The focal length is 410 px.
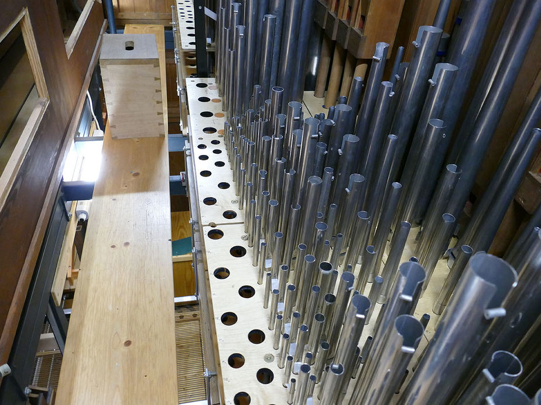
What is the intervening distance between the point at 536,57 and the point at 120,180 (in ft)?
6.35

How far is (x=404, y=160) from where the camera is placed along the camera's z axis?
4.31ft

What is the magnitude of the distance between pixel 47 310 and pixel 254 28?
60.9 inches

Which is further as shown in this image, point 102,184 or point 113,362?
point 102,184

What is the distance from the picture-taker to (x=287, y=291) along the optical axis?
1.07 metres

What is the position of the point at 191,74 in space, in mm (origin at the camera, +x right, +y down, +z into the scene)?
(-507, -826, 2660)

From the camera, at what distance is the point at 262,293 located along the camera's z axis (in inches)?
50.6

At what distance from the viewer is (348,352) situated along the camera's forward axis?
792 mm

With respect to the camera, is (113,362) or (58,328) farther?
(58,328)

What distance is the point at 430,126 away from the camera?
0.99 metres

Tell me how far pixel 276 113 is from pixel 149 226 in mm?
971

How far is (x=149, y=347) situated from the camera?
5.05 ft

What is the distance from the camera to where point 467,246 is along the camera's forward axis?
38.0 inches

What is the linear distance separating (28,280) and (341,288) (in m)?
1.35

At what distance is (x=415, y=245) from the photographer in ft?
4.33

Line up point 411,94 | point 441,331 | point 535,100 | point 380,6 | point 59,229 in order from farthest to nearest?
point 59,229
point 380,6
point 411,94
point 535,100
point 441,331

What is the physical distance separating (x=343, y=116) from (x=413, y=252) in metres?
0.47

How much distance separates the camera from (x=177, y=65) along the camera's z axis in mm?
2834

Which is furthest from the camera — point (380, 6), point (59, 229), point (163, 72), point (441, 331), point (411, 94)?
point (163, 72)

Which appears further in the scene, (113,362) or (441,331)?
(113,362)

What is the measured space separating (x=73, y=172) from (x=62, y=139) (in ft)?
1.44

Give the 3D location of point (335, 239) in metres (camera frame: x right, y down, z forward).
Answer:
(0.18, 0.11, 1.17)

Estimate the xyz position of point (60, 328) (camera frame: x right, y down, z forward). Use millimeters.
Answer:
(-1086, 651, 2137)
